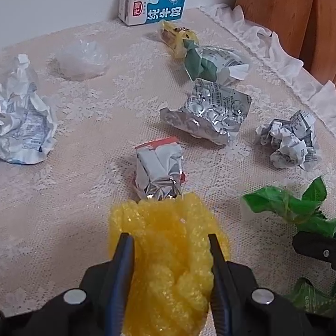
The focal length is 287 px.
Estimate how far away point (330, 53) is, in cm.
54.7
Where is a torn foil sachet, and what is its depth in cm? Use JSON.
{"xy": [157, 171], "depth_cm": 22.7}
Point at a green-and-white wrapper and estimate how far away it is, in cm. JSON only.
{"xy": [209, 62], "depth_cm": 32.4}
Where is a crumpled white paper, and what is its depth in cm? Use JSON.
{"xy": [16, 116], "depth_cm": 24.1}
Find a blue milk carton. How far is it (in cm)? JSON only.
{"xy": [150, 2], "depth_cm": 38.5}
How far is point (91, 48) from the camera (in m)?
0.313
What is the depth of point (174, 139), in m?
0.245
